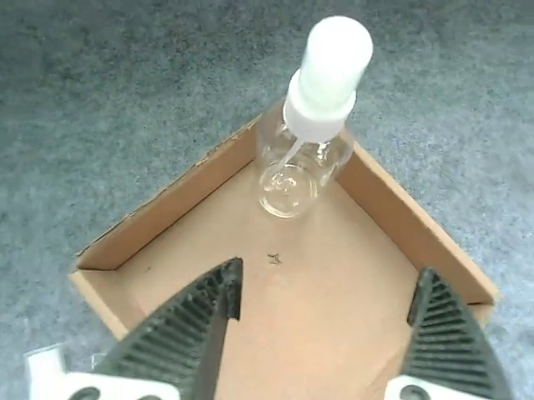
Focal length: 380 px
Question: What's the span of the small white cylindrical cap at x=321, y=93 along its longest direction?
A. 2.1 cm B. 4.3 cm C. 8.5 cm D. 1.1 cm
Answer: B

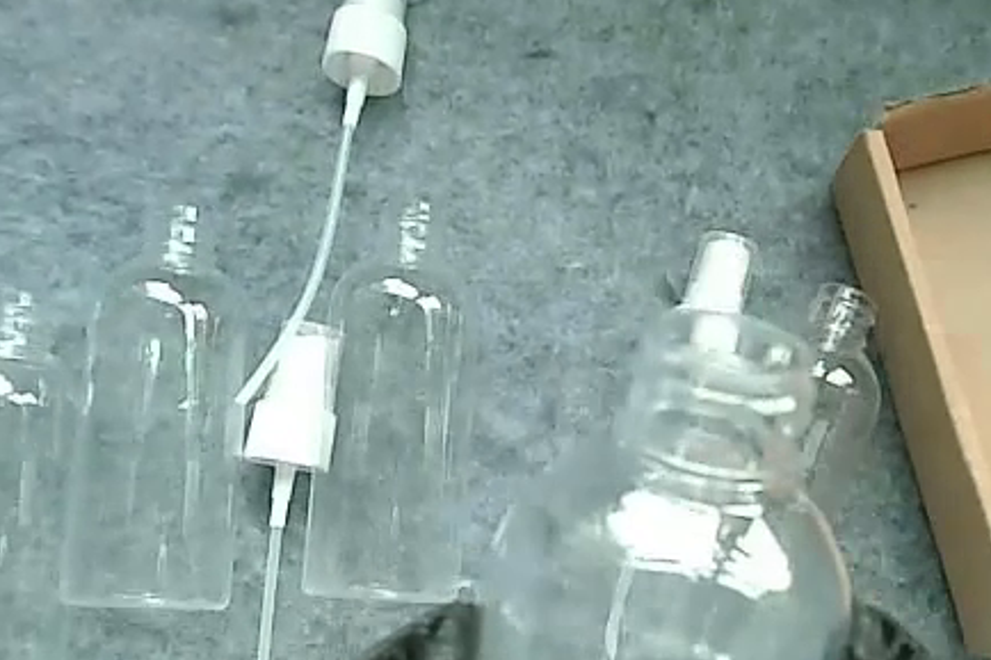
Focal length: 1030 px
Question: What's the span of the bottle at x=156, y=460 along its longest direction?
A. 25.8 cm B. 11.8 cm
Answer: B

